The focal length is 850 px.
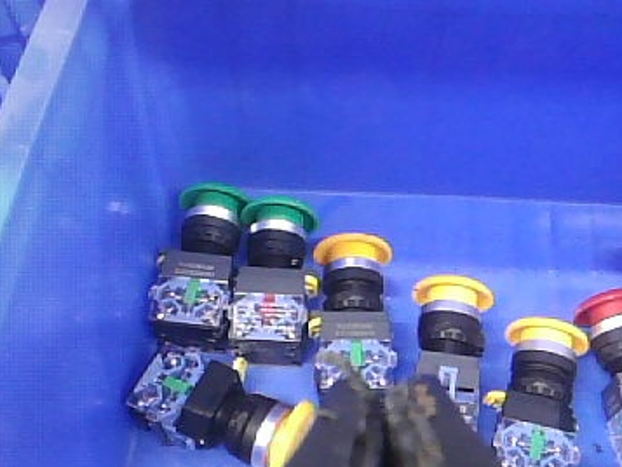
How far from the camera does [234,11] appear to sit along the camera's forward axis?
1.191 ft

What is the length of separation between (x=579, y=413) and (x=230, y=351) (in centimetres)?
16.2

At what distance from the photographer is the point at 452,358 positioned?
1.201ft

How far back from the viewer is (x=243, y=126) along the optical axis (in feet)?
1.38

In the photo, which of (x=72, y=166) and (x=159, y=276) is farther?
(x=159, y=276)

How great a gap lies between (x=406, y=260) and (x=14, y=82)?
8.34 inches

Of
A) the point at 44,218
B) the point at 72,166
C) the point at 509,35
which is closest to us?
the point at 44,218

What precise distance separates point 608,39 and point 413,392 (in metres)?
0.29

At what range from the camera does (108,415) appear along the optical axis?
356 mm

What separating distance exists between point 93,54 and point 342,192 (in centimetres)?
16.7

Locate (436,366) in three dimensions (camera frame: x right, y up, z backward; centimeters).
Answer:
(5.4, -5.7, -36.4)

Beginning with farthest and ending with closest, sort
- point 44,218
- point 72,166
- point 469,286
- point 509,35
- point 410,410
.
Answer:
point 469,286
point 509,35
point 72,166
point 44,218
point 410,410

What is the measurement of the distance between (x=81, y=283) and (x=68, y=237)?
0.02m

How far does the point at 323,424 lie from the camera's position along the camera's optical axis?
0.10 m

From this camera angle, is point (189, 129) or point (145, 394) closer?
point (145, 394)

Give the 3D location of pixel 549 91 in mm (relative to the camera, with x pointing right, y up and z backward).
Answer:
(109, 65, -382)

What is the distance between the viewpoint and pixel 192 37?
1.232 feet

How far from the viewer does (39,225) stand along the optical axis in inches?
11.36

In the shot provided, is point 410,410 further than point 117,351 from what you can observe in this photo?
No

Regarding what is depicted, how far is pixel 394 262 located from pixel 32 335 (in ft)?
0.66

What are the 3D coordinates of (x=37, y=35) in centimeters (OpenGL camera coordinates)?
(-9.5, 6.9, -31.0)

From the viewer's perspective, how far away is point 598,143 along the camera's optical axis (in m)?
0.41

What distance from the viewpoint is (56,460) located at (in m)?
0.31
